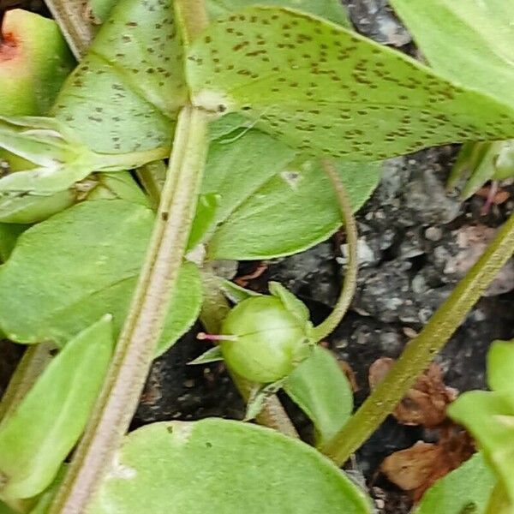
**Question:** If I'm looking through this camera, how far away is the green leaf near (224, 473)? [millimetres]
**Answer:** 71mm.

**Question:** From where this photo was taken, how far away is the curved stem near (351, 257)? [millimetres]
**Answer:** 80mm.

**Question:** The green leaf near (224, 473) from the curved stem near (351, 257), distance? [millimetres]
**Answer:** 14mm.

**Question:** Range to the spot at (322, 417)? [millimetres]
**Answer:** 81mm.

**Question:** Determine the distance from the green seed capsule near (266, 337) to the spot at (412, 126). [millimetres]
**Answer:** 12mm.

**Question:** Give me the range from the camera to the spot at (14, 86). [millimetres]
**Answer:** 75mm.

